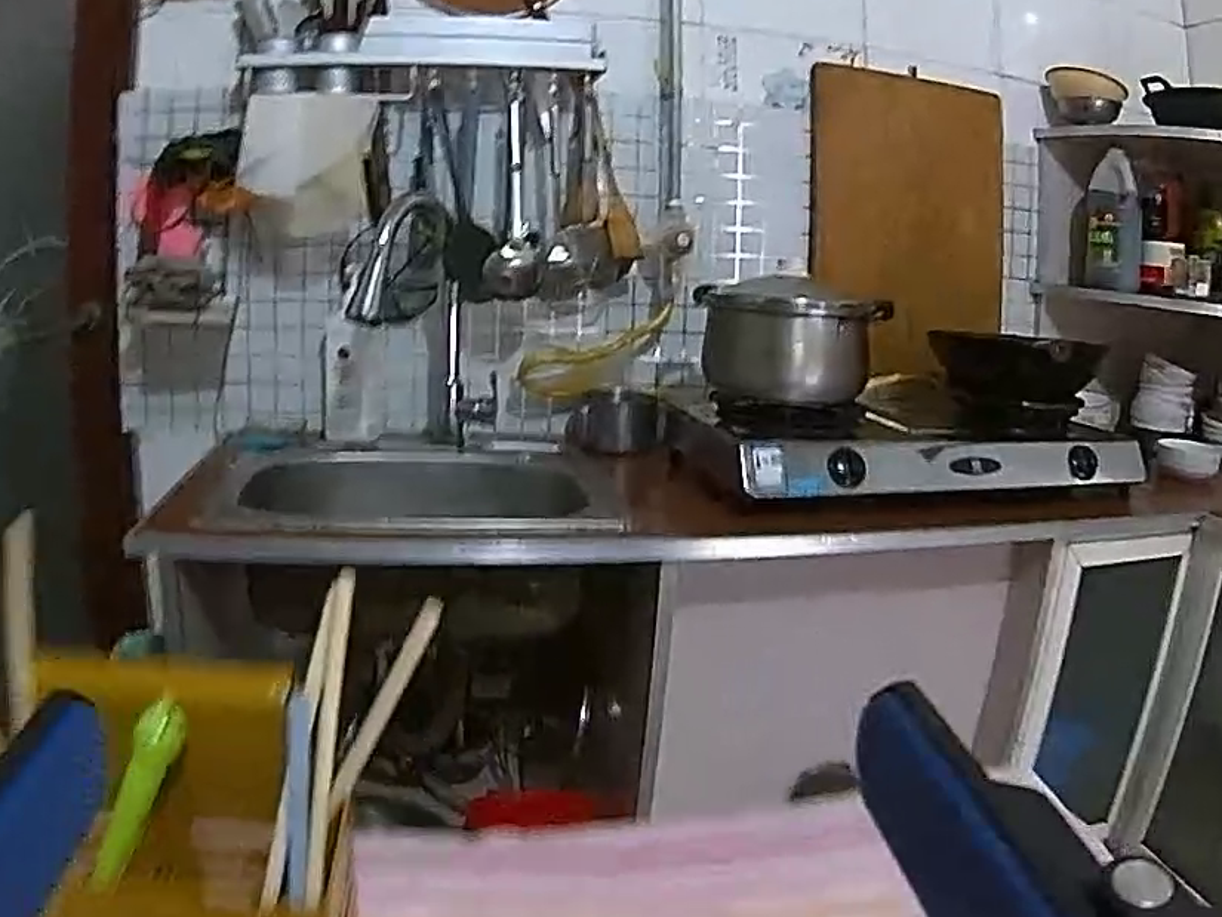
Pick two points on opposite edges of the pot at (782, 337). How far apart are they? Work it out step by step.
Real span ≈ 17.6 cm
Edge pixels: (793, 276), (793, 405)
Span in pixels = 405 - 276 = 129 px
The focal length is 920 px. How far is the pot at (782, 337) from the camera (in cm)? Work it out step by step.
Depth = focal length × real span / span in pixels = 920 × 17.6 / 129 = 125.5 cm
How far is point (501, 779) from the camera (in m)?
1.395
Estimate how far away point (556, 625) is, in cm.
115.0
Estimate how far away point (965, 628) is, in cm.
116.1
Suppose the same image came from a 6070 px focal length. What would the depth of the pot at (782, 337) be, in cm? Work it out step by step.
Depth = focal length × real span / span in pixels = 6070 × 17.6 / 129 = 828.2 cm
